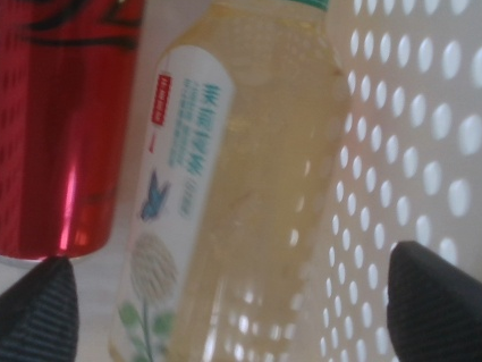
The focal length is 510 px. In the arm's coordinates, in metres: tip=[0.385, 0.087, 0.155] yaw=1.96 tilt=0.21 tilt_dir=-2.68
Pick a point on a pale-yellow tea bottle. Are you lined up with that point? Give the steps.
Pale-yellow tea bottle: pixel (231, 169)
Spot straight below the gripper: (238, 216)
Error right in the picture ≈ -0.001 m
Error up in the picture ≈ 0.017 m
Picture right, in the arm's axes = (cos(yaw), sin(yaw)) = (cos(1.96), sin(1.96)) = (-0.379, 0.925)
Picture up, in the arm's axes = (-sin(yaw), cos(yaw)) = (-0.925, -0.379)
Move = error right * picture right + error up * picture up = -0.001 * (-0.379, 0.925) + 0.017 * (-0.925, -0.379) = (-0.015, -0.007) m
New position = tip + move = (0.385, 0.087) + (-0.015, -0.007) = (0.370, 0.080) m
Length of the move = sqrt((-0.015)^2 + (-0.007)^2) = 0.017 m
Lined up (within 0.02 m)? 0.017 < 0.02, so yes
